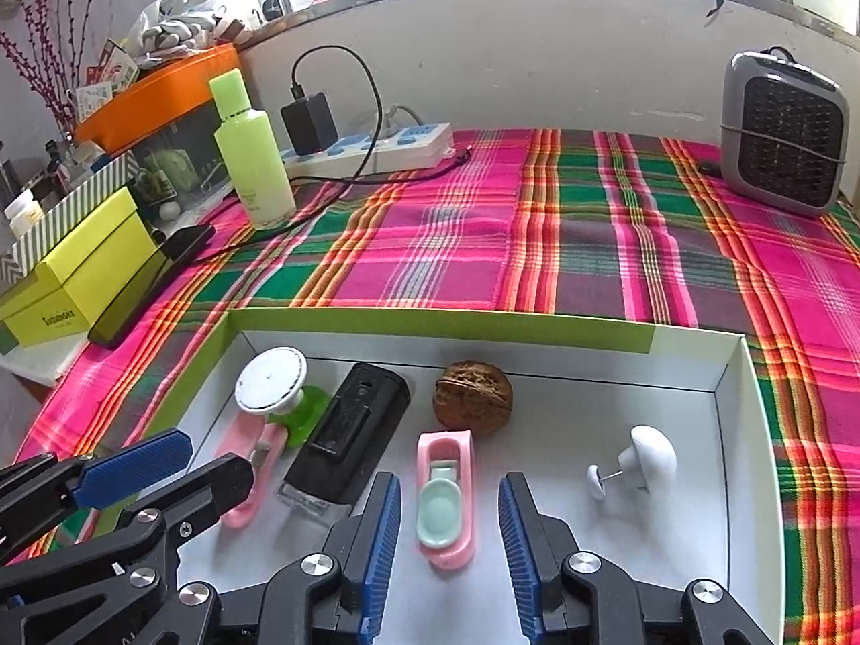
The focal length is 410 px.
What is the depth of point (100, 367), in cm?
26.0
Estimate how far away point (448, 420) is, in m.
0.153
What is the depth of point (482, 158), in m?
0.358
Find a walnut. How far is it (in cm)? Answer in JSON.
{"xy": [472, 393], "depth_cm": 14.9}
